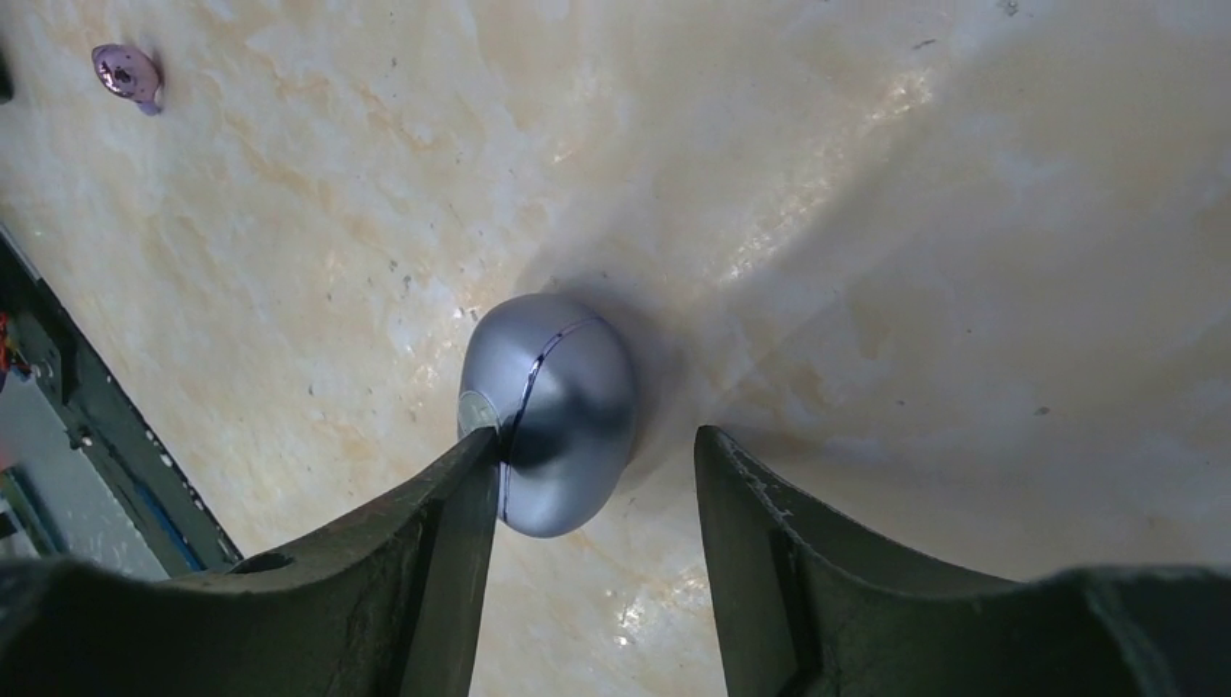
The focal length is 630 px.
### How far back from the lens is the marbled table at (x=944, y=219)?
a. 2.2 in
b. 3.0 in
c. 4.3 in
c. 4.3 in

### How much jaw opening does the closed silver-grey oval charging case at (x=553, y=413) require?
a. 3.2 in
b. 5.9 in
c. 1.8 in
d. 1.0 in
c. 1.8 in

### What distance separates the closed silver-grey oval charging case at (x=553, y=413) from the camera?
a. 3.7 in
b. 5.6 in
b. 5.6 in

